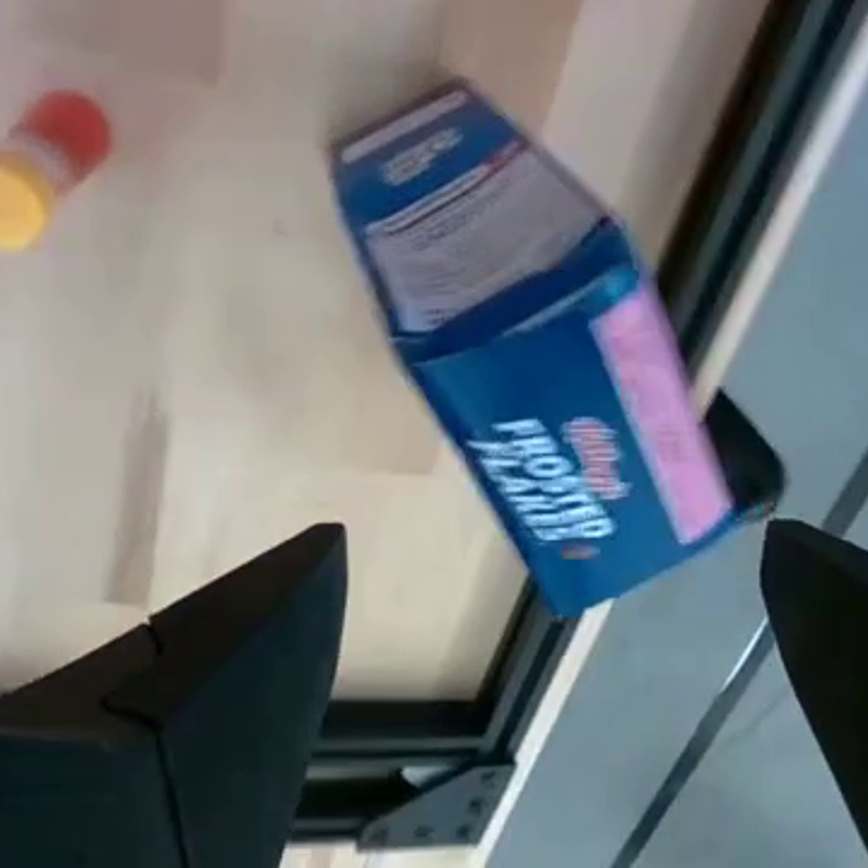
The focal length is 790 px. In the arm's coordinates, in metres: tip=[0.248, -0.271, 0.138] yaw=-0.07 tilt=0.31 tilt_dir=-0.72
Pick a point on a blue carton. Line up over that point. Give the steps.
Blue carton: at (541, 413)
Where the gripper would land: (536, 482)
Offset right in the picture ≈ 0.001 m
Offset up in the picture ≈ 0.013 m
Picture right, in the arm's axes = (cos(yaw), sin(yaw)) = (cos(-0.07), sin(-0.07)) = (0.998, -0.070)
Picture up, in the arm's axes = (-sin(yaw), cos(yaw)) = (0.070, 0.998)
Move = offset right × picture right + offset up × picture up = 0.001 × (0.998, -0.070) + 0.013 × (0.070, 0.998) = (0.002, 0.013) m
Target = tip + move = (0.248, -0.271) + (0.002, 0.013) = (0.250, -0.258) m
Distance to move = √(0.002² + 0.013²) = 0.013 m
Lined up to begin with (within 0.02 m)? 0.013 < 0.02, so yes
